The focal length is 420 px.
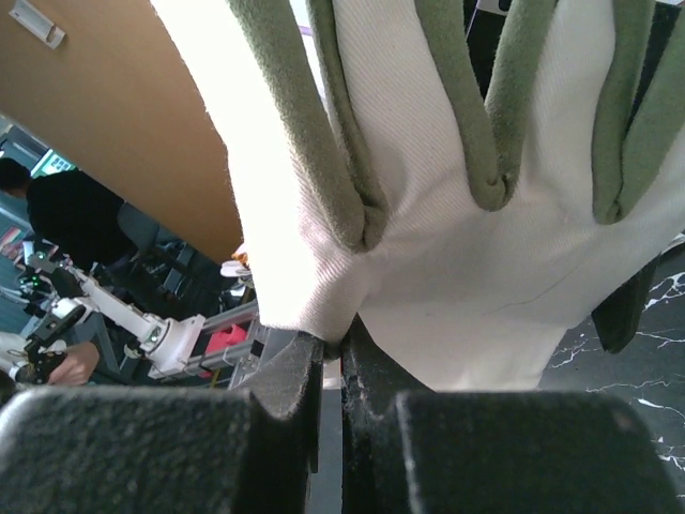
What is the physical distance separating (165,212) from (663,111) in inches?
57.87

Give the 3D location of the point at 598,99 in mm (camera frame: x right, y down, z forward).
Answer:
(58, -37, 94)

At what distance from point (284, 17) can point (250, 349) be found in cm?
83.2

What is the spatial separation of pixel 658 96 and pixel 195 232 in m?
1.485

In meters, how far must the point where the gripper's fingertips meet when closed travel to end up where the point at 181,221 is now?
1.394

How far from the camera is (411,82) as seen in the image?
0.275ft

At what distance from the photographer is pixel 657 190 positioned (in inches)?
4.39

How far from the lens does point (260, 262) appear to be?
11.1cm

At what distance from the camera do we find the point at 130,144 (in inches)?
47.83

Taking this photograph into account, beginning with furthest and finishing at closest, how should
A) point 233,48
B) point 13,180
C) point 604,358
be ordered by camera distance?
point 13,180
point 604,358
point 233,48

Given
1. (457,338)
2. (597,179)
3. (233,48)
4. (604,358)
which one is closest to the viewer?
(233,48)

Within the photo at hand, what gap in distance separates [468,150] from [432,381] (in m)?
0.096

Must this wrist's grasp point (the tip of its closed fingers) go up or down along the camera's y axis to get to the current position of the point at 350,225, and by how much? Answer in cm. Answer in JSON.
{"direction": "up", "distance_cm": 2.7}

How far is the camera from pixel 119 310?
1.032 meters

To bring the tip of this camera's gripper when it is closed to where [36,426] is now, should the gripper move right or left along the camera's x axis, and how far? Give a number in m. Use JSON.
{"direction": "left", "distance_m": 0.021}

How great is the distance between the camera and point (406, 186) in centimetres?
9.4

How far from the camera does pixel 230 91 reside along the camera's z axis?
0.285 ft

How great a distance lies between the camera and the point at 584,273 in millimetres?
137

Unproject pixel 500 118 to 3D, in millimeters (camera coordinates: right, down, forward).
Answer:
(35, -32, 92)

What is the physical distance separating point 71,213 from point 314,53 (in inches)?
113.16

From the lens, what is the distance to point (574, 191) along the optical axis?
0.351 ft

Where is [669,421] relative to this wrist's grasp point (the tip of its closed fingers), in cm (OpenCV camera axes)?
(28.6, 11.9, 21.1)

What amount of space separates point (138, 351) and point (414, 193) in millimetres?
1138

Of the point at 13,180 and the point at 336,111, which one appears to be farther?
the point at 13,180

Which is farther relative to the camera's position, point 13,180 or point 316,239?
point 13,180

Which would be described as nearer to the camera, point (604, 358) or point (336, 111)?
point (336, 111)

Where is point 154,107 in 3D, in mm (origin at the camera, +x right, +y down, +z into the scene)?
(-512, -418, 1131)
